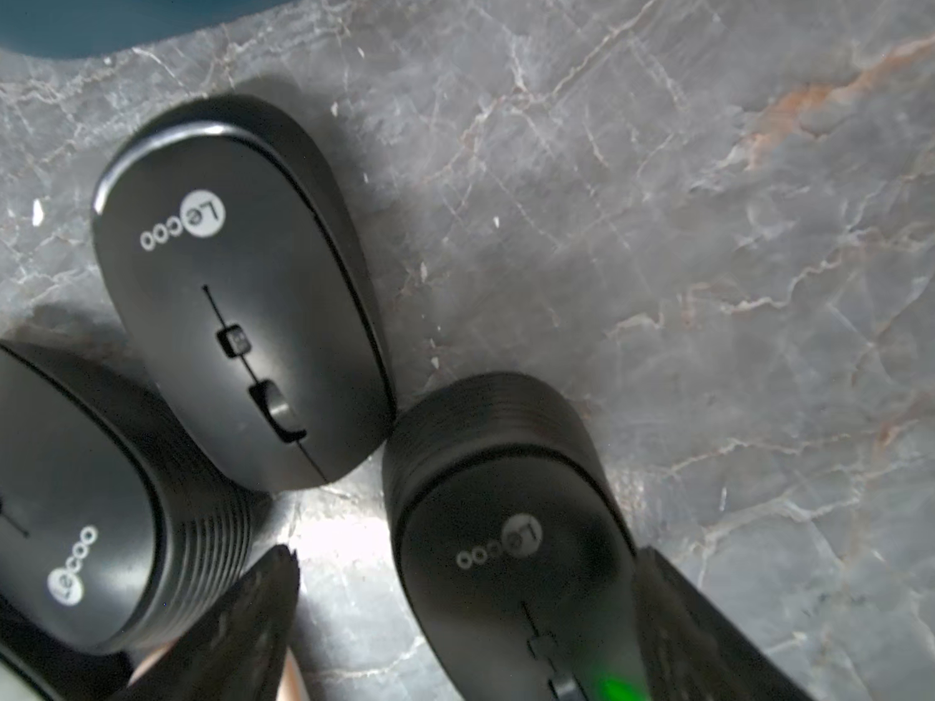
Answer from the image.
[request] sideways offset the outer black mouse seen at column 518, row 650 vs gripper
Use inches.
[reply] Best guess: 0.4in to the right.
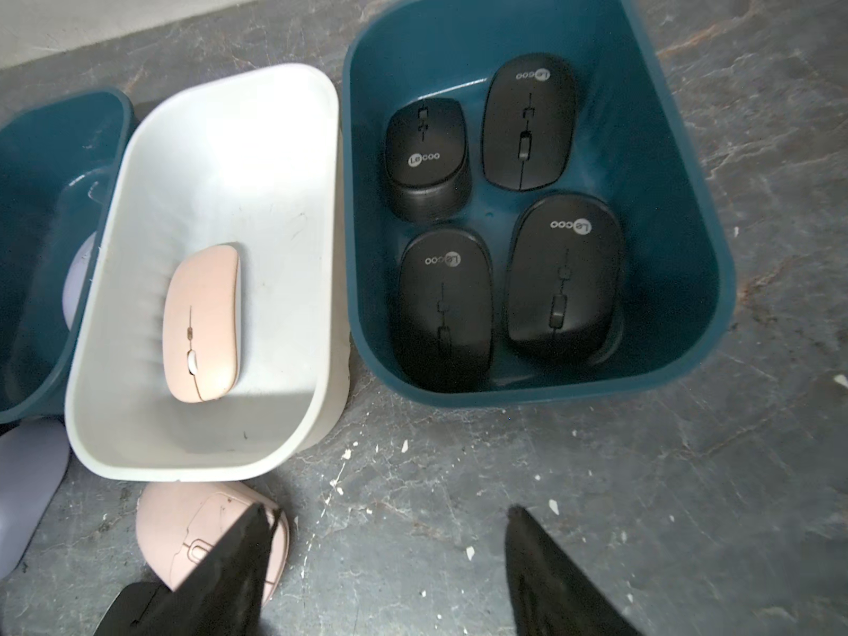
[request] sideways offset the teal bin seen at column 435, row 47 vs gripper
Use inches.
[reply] Best guess: 1.1in to the right.
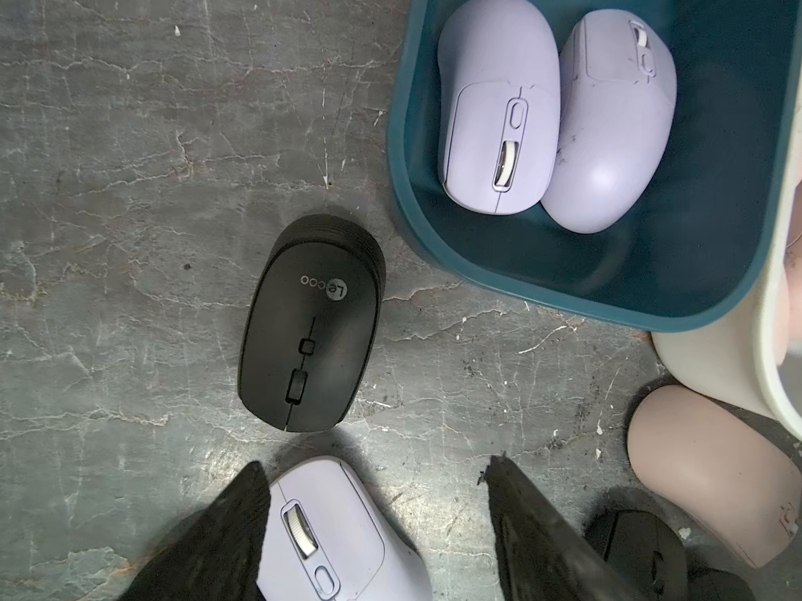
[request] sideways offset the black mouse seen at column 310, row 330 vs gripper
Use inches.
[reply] Best guess: 1.2in to the left.
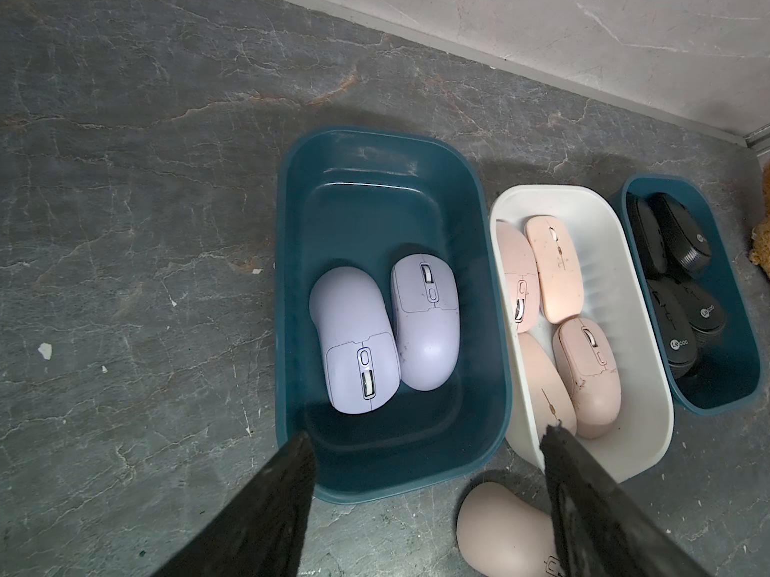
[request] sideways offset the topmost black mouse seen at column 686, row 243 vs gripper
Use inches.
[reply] Best guess: 11.6in to the right.
